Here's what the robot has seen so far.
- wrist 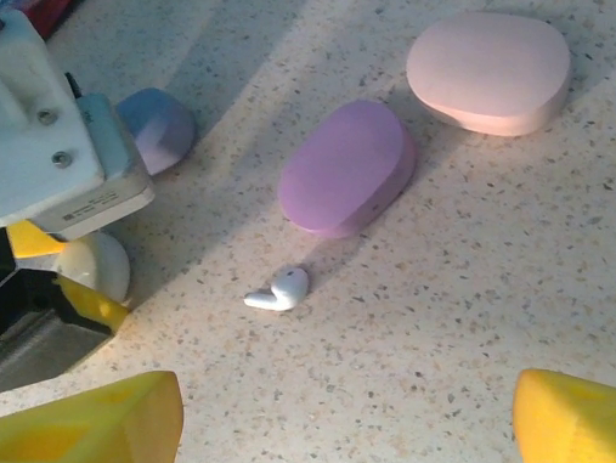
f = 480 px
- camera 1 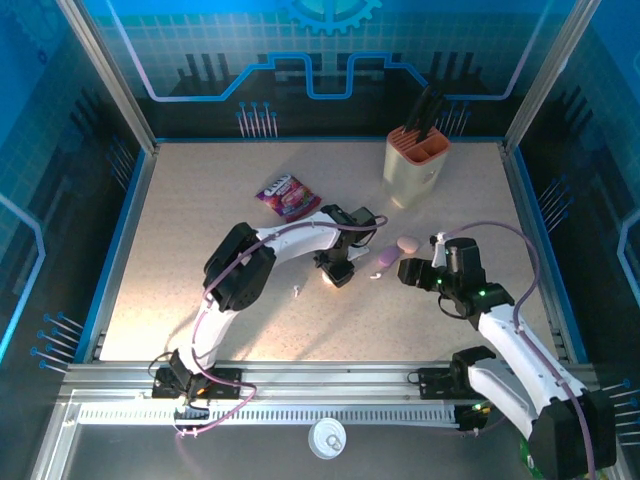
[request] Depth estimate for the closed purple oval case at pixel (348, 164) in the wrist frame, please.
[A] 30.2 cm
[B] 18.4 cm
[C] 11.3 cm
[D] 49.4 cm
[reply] B
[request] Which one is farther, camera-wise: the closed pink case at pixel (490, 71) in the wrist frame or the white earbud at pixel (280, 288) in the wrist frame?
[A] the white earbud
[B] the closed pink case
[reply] A
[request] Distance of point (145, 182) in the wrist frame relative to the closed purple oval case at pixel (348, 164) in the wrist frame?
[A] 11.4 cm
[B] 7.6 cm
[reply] B
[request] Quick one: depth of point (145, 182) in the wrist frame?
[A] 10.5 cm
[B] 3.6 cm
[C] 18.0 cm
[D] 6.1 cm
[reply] C
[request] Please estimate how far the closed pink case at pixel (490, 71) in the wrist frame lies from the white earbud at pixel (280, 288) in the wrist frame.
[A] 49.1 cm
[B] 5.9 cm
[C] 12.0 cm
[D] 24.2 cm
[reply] C
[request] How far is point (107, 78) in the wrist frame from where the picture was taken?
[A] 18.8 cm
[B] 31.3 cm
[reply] B
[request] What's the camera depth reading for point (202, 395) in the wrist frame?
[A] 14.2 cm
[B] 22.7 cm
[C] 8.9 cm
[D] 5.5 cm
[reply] B
